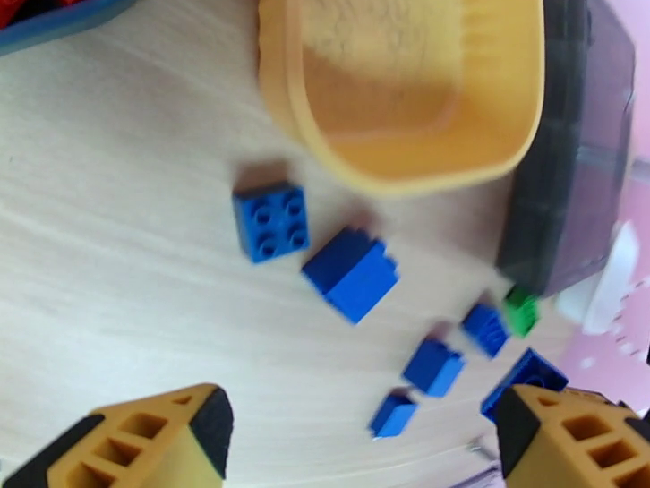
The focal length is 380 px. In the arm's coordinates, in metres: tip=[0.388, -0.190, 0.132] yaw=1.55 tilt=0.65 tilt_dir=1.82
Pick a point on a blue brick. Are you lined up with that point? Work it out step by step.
Blue brick: pixel (272, 224)
Where the gripper would land, going straight down: (223, 258)
Error right in the image ~ 0.021 m
Error up in the image ~ 0.019 m
Image right, in the arm's axes = (cos(yaw), sin(yaw)) = (cos(1.55), sin(1.55)) = (0.021, 1.000)
Image up, in the arm's axes = (-sin(yaw), cos(yaw)) = (-1.000, 0.021)
Move = error right * image right + error up * image up = 0.021 * (0.021, 1.000) + 0.019 * (-1.000, 0.021) = (-0.019, 0.021) m
Target = tip + move = (0.388, -0.190) + (-0.019, 0.021) = (0.369, -0.169) m
Distance to move = sqrt((-0.019)**2 + 0.021**2) = 0.028 m
Lined up (within 0.02 m)? 0.028 >= 0.02, so no
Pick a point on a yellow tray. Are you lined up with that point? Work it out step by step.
Yellow tray: pixel (401, 67)
Where the gripper would land, going straight down: (223, 258)
Error right in the image ~ 0.111 m
Error up in the image ~ 0.096 m
Image right, in the arm's axes = (cos(yaw), sin(yaw)) = (cos(1.55), sin(1.55)) = (0.021, 1.000)
Image up, in the arm's axes = (-sin(yaw), cos(yaw)) = (-1.000, 0.021)
Move = error right * image right + error up * image up = 0.111 * (0.021, 1.000) + 0.096 * (-1.000, 0.021) = (-0.094, 0.113) m
Target = tip + move = (0.388, -0.190) + (-0.094, 0.113) = (0.294, -0.077) m
Distance to move = sqrt((-0.094)**2 + 0.113**2) = 0.147 m
Lined up (within 0.02 m)? 0.147 >= 0.02, so no
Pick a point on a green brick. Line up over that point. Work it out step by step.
Green brick: pixel (520, 305)
Where the gripper would land, going straight down: (223, 258)
Error right in the image ~ 0.271 m
Error up in the image ~ -0.115 m
Image right, in the arm's axes = (cos(yaw), sin(yaw)) = (cos(1.55), sin(1.55)) = (0.021, 1.000)
Image up, in the arm's axes = (-sin(yaw), cos(yaw)) = (-1.000, 0.021)
Move = error right * image right + error up * image up = 0.271 * (0.021, 1.000) + (-0.115) * (-1.000, 0.021) = (0.121, 0.269) m
Target = tip + move = (0.388, -0.190) + (0.121, 0.269) = (0.509, 0.079) m
Distance to move = sqrt(0.121**2 + 0.269**2) = 0.295 m
Already lined up (within 0.02 m)? 0.295 >= 0.02, so no
